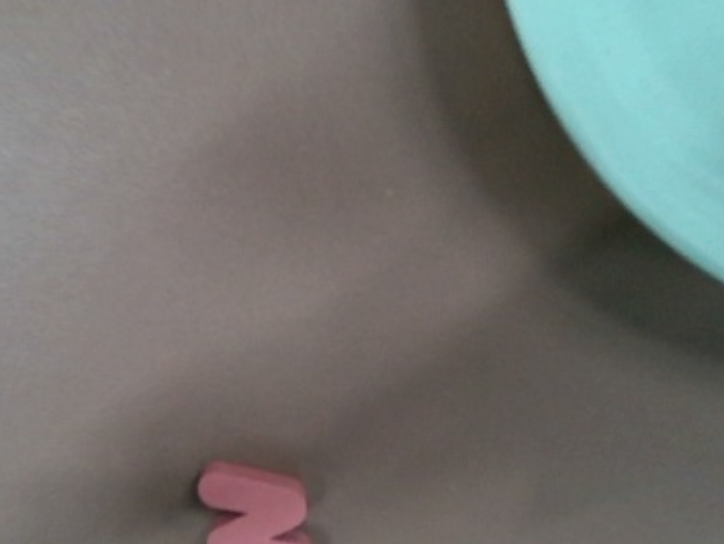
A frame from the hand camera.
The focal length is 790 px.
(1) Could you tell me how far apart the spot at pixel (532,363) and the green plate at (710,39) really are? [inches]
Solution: 3.1 in
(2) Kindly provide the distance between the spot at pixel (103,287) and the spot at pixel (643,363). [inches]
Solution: 5.0 in
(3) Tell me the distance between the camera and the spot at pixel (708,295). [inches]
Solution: 7.5 in
